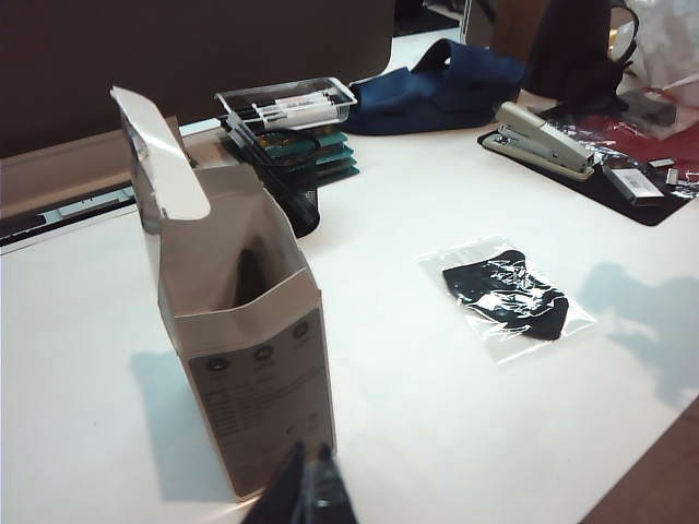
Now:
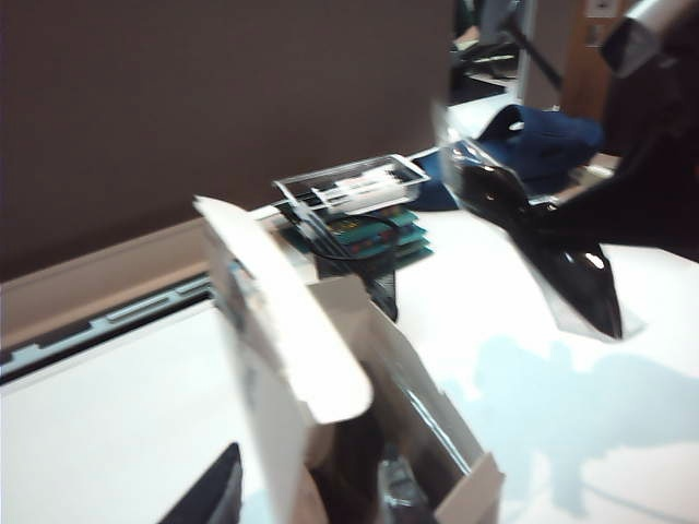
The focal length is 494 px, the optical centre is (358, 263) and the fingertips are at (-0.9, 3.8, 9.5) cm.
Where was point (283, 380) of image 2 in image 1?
[151, 201]
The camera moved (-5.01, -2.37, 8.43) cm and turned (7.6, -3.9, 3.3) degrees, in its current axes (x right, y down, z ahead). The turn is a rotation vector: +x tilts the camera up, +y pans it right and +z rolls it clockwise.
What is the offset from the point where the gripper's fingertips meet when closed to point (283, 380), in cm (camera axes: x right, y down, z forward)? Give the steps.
Same point in image 1: (151, 201)
Lens distortion: small
Without the rotation = (151, 201) rotated by (-7.6, 3.9, -3.3) degrees = (189, 278)
Shift in y = 278 - 380 = -102 px
Pixels from centre = 278 - 263 = 15 px
Depth = (focal length · move down - pixels from centre · move ahead) / shift = (494 · (-2.37) - 15 · 8.43) / (-102) = (-1170.78 - 126.45) / (-102) = -1297.23 / (-102) = 12.7 cm
Right of the camera = (x - centre x) · depth / focal length = (283 - 358) · 12.7 / 494 = -1.9 cm
Down from the camera = (y - centre y) · depth / focal length = (380 - 263) · 12.7 / 494 = 3.0 cm
From the fingertips = (right, down, depth) - fingertips = (-1.9, 3.0, 12.7) - (-0.9, 3.8, 9.5) = (-1.0, -0.8, 3.2) cm
Between the fingers? no
